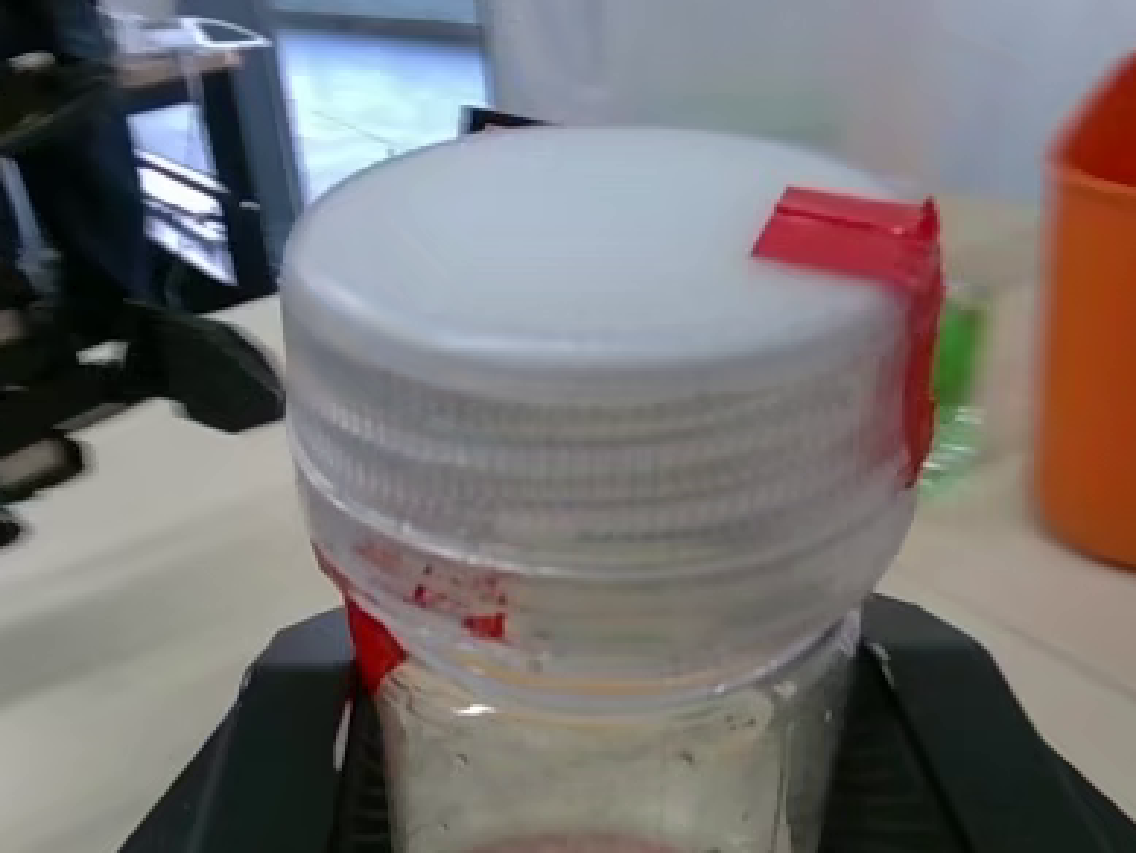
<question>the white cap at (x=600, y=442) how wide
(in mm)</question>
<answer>roughly 34 millimeters</answer>
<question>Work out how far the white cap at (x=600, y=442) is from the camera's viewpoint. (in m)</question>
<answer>Estimated at 0.057 meters.</answer>
